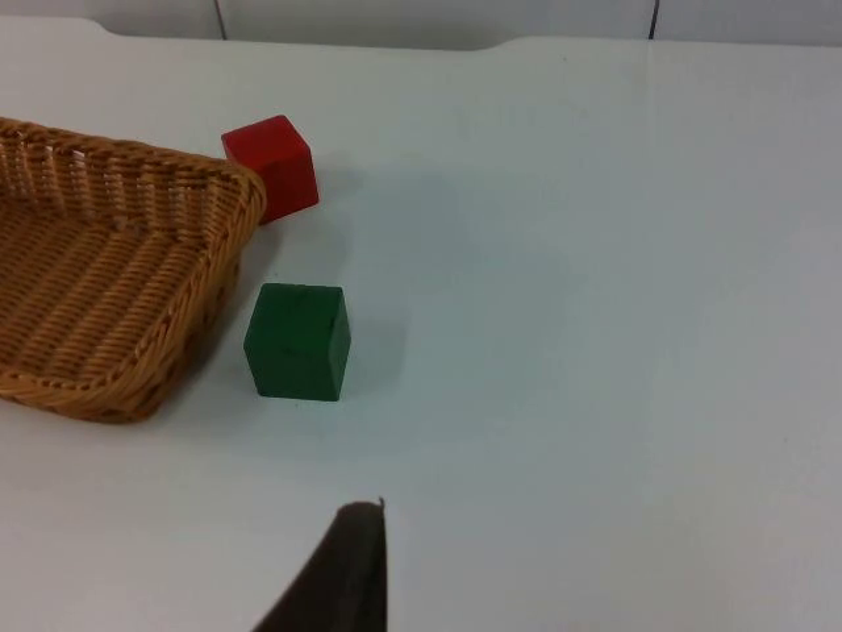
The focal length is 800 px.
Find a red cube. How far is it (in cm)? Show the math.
Pixel: (270, 148)
Endpoints: (256, 122), (291, 212)
Size in pixels = sqrt((291 - 256)**2 + (212 - 122)**2) = 97 px
Real size ~ 6.6 cm
Depth = focal length * real size / size in pixels = 800 * 6.6 / 97 = 54.4 cm
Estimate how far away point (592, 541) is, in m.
0.41
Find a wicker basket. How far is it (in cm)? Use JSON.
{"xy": [124, 236], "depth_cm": 55.9}
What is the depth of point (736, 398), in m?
0.47
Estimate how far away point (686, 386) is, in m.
0.47
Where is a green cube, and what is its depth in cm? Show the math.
Pixel: (296, 345)
Endpoints: (293, 398), (300, 285)
Size in pixels = sqrt((300 - 293)**2 + (398 - 285)**2) = 113 px
Real size ~ 6.7 cm
Depth = focal length * real size / size in pixels = 800 * 6.7 / 113 = 47.4 cm
